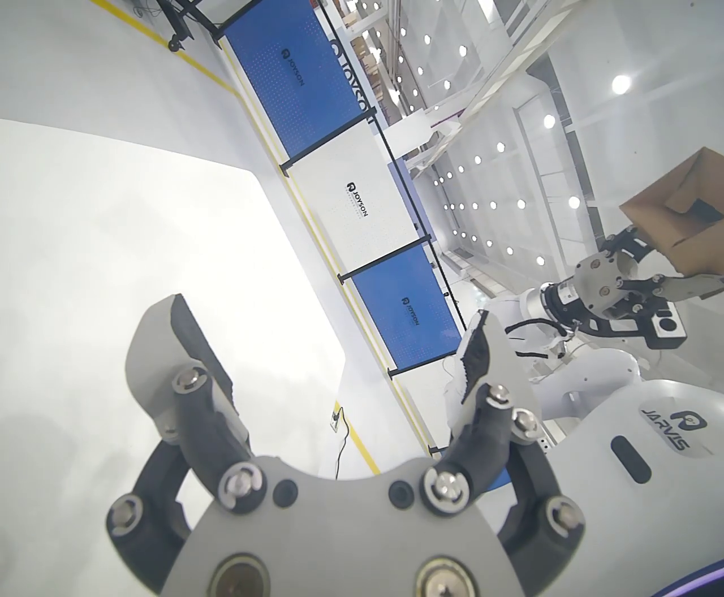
Okay, the surface at (292,213) versus the surface at (366,280): which one's closer to the camera? Answer in a sentence.

Looking at the surface at (292,213) and the surface at (366,280), what sits nearer the lens is the surface at (292,213).

Depth reading at the surface at (601,33) in m? Answer in a sentence.

From where the picture was taken, the surface at (601,33) is about 2.75 metres away.

camera to the surface at (54,206) distance pls
[m] Answer in a sentence.

From where the picture was taken, the surface at (54,206) is about 0.23 metres away.

Which of the surface at (470,76) and the surface at (425,346) is at the greater distance from the camera? Answer in a sentence.

Of the surface at (470,76) and the surface at (425,346), the more distant from the viewpoint is the surface at (470,76).

How much distance separates the camera from the surface at (245,457) in m? Answer in a sentence.

The surface at (245,457) appears at a camera distance of 0.07 metres.

Measure the surface at (425,346) to the surface at (470,76), straight line. [m] Answer in a sentence.

The surface at (425,346) and the surface at (470,76) are 5.09 metres apart.

